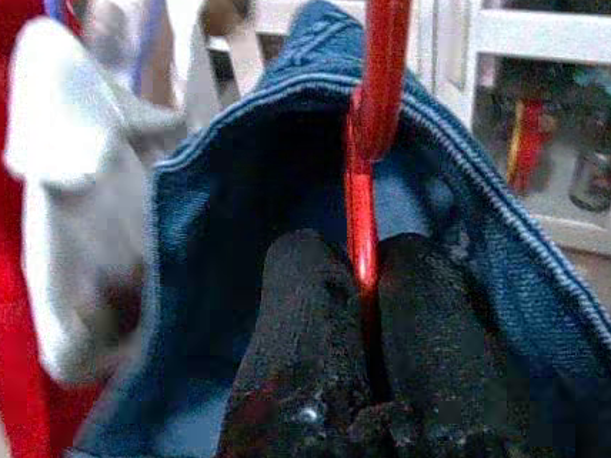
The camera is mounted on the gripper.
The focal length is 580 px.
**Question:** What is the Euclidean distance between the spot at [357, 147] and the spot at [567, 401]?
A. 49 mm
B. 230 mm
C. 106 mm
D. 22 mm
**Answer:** A

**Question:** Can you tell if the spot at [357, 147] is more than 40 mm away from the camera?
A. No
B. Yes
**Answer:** B

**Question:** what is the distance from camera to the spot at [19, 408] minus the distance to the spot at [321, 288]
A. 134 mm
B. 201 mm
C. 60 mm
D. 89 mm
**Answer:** A

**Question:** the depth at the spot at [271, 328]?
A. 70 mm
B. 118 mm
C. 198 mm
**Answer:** A

